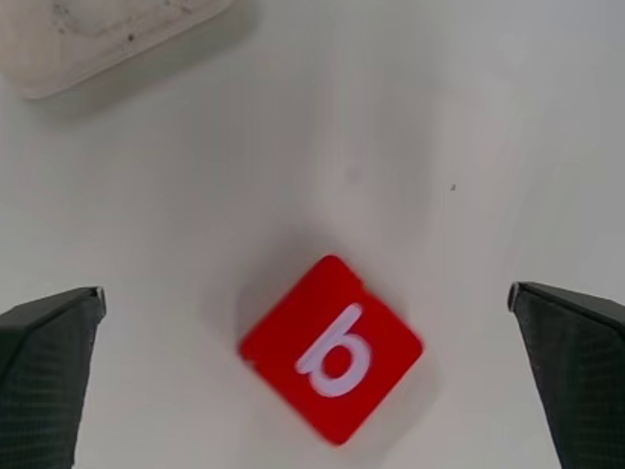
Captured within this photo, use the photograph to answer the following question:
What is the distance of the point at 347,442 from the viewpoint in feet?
0.475

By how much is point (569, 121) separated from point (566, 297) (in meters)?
0.093

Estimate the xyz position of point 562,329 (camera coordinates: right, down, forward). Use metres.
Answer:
(0.038, 0.014, 0.091)

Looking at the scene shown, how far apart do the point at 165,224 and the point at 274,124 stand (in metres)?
0.039

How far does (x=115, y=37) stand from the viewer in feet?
0.480

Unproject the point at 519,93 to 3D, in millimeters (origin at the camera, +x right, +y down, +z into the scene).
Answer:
(57, -39, 169)

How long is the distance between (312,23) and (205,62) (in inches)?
1.21

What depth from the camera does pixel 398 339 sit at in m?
0.146

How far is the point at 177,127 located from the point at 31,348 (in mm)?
90

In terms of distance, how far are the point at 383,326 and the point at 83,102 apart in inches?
3.63

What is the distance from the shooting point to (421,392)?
0.151 m

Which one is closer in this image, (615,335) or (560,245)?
(615,335)

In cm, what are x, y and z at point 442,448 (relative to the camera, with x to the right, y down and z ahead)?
(3.3, 5.4, 14.9)

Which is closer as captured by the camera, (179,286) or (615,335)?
(615,335)

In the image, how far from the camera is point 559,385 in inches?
3.59

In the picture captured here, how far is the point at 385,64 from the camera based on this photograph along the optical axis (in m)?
0.164

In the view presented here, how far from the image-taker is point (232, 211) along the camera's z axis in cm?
15.1

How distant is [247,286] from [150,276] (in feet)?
0.078

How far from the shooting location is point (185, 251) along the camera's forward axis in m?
0.146

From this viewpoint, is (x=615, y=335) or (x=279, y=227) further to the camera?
(x=279, y=227)

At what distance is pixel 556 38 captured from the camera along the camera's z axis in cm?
17.4
